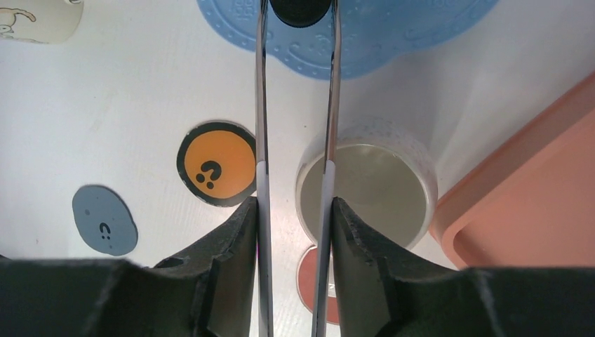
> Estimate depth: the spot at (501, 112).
22.3 centimeters.
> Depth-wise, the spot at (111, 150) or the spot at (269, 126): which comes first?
The spot at (269, 126).
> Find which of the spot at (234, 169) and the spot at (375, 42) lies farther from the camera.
The spot at (234, 169).
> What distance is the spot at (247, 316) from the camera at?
10.0 centimeters.
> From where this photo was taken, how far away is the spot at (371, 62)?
21.8 centimeters.
